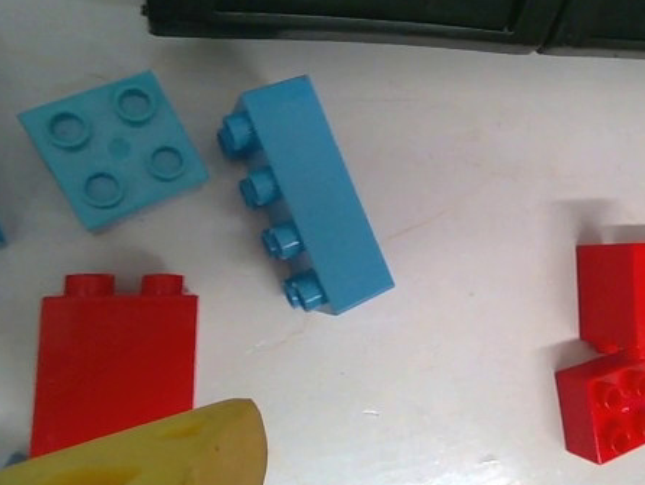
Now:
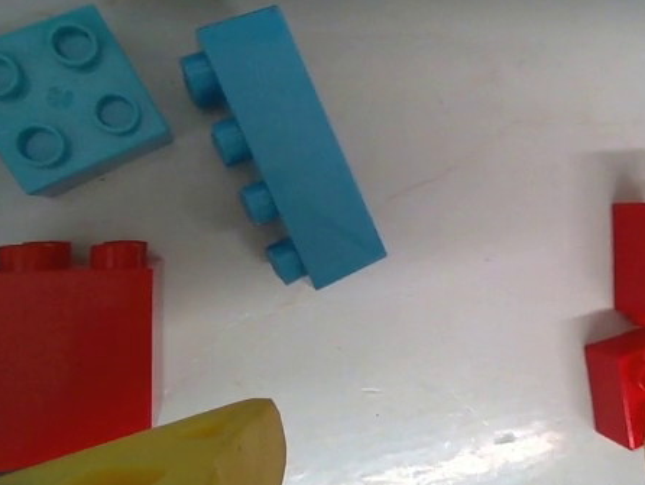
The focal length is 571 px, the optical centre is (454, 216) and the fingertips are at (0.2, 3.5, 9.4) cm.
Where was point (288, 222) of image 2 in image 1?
[313, 254]
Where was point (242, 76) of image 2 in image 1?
[279, 132]
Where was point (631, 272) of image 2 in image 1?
[594, 305]
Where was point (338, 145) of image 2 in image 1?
[357, 190]
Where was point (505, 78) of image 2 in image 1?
[486, 137]
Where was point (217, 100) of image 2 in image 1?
[249, 152]
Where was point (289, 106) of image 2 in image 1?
[317, 157]
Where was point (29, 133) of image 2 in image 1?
[92, 178]
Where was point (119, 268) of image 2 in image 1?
[167, 296]
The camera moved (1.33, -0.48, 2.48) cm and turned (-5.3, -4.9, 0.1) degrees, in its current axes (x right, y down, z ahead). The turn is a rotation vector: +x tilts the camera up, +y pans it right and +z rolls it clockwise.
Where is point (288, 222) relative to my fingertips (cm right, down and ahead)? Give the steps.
Same point in image 1: (313, 254)
Lens distortion: small
With the camera's turn undone = (313, 254) rotated by (5.3, 4.9, -0.1) degrees = (364, 201)
Disparity in x = 364 - 288 = 76 px
Pixels from centre = 364 - 454 = -90 px
Depth = (focal length * move right - pixels from centre * move ahead) / disparity = (571 * 1.33 - (-90) * 2.48) / 76 = (759.43 - (-223.2)) / 76 = 982.63 / 76 = 12.9 cm
Right of the camera = (x - centre x) * depth / focal length = (288 - 454) * 12.9 / 571 = -3.8 cm
Down from the camera = (y - centre y) * depth / focal length = (222 - 216) * 12.9 / 571 = 0.1 cm
Offset = (right, down, depth) - fingertips = (-3.8, 0.1, 12.9) - (0.2, 3.5, 9.4) = (-4.0, -3.4, 3.5) cm
Between the fingers? no
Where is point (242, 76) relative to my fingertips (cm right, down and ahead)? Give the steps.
Same point in image 1: (279, 132)
Lens distortion: small
With the camera's turn undone = (279, 132) rotated by (5.3, 4.9, -0.1) degrees = (328, 80)
Disparity in x = 328 - 242 = 86 px
Pixels from centre = 328 - 454 = -126 px
Depth = (focal length * move right - pixels from centre * move ahead) / disparity = (571 * 1.33 - (-126) * 2.48) / 86 = (759.43 - (-312.48)) / 86 = 1071.91 / 86 = 12.5 cm
Right of the camera = (x - centre x) * depth / focal length = (242 - 454) * 12.5 / 571 = -4.6 cm
Down from the camera = (y - centre y) * depth / focal length = (76 - 216) * 12.5 / 571 = -3.1 cm
Offset = (right, down, depth) - fingertips = (-4.6, -3.1, 12.5) - (0.2, 3.5, 9.4) = (-4.8, -6.6, 3.1) cm
Between the fingers? no
